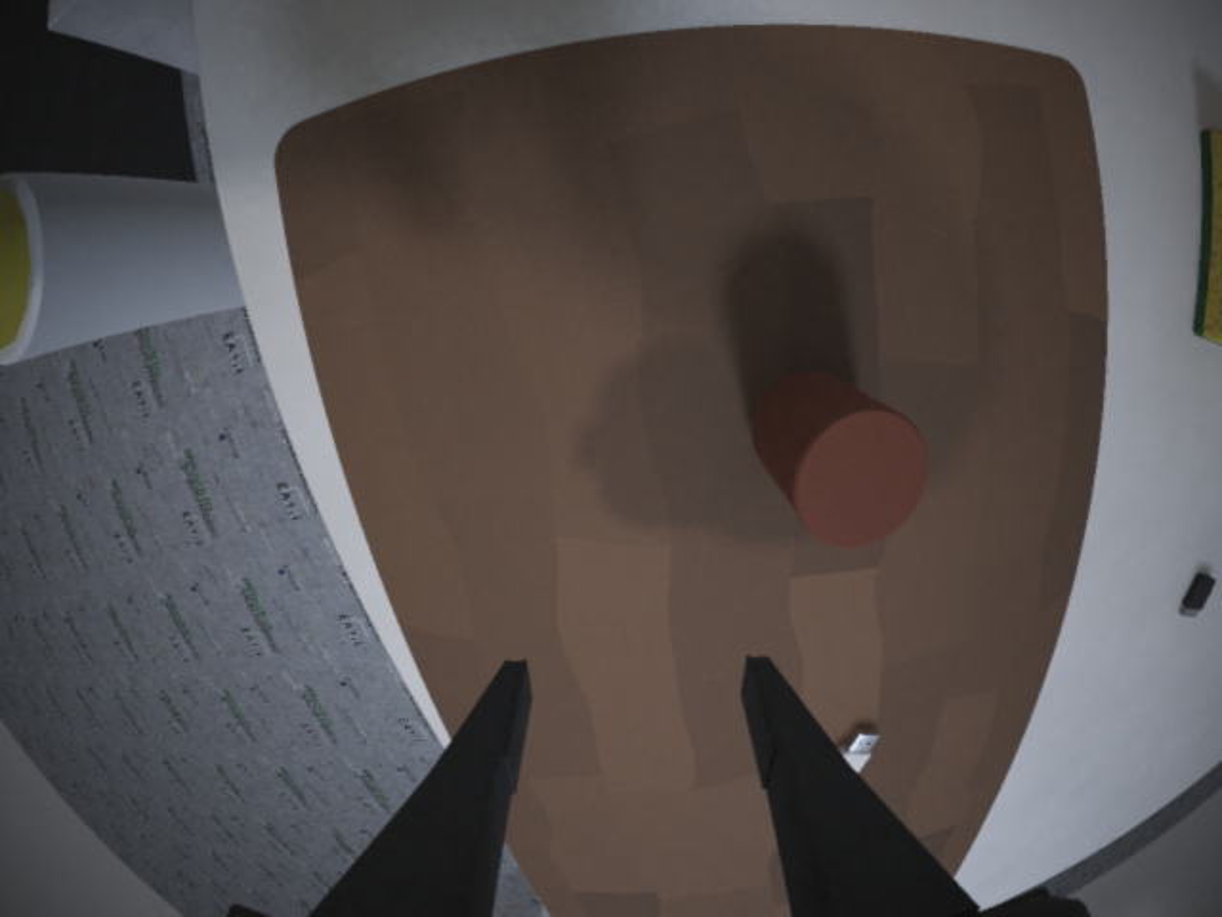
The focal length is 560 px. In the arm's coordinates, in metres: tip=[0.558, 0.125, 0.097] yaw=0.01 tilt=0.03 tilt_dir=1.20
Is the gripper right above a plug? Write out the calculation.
Plug: pixel (860, 747)
Spot straight below the gripper: (627, 494)
Gap right in the picture ≈ 0.109 m
Gap up in the picture ≈ -0.131 m
Picture right, in the arm's axes = (cos(yaw), sin(yaw)) = (cos(0.01), sin(0.01)) = (1.000, 0.010)
Picture up, in the arm's axes = (-sin(yaw), cos(yaw)) = (-0.010, 1.000)
Move = gap right × picture right + gap up × picture up = 0.109 × (1.000, 0.010) + (-0.131) × (-0.010, 1.000) = (0.110, -0.130) m
New position = tip + move = (0.558, 0.125) + (0.110, -0.130) = (0.668, -0.005) m
Distance to move = √(0.110² + (-0.130)²) = 0.170 m
Lined up (within 0.02 m)? 0.170 ≥ 0.02, so no
